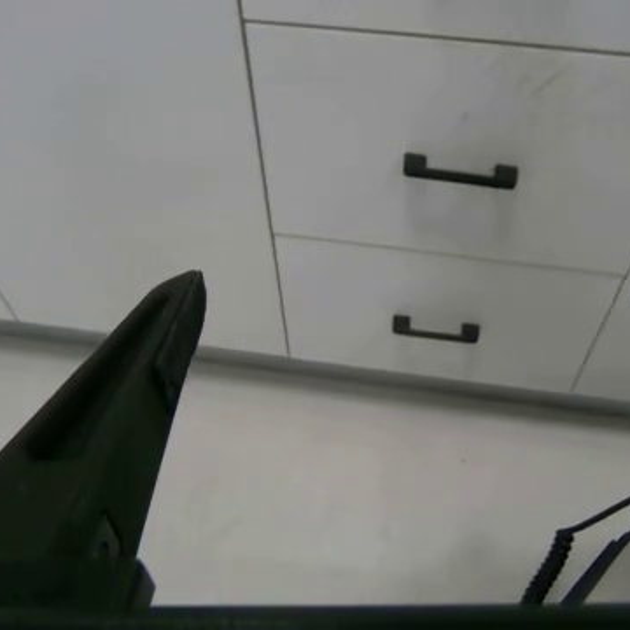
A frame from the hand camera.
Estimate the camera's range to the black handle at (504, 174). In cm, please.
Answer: 51.4 centimetres
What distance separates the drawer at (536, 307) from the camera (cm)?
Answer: 64.3 centimetres
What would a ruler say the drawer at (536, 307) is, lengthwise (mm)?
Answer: 364 millimetres
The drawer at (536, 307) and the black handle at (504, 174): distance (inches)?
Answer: 7.2 inches
